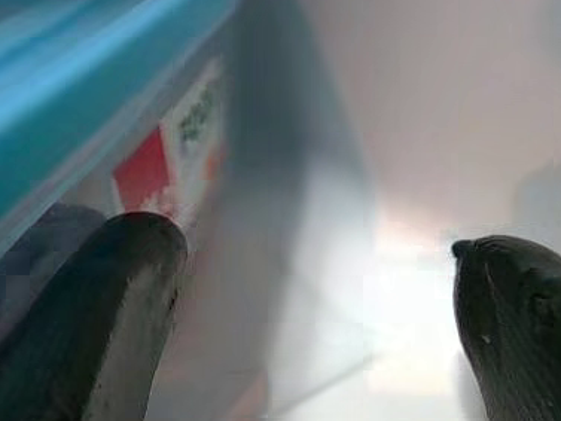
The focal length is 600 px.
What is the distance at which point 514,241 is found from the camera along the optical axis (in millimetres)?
90

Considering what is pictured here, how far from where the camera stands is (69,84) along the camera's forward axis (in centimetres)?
8.4

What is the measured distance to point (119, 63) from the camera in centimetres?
9.3

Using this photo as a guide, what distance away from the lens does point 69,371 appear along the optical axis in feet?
0.199

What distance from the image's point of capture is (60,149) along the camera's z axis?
0.276ft

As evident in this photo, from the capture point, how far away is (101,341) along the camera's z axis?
66 mm

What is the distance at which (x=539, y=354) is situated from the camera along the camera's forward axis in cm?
7.2

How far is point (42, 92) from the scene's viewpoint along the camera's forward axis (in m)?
0.082

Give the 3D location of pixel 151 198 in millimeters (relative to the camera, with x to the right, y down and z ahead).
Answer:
(-27, -2, 124)

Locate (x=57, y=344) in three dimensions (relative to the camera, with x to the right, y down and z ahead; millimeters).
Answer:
(-23, 14, 62)

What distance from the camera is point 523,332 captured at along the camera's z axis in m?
0.076
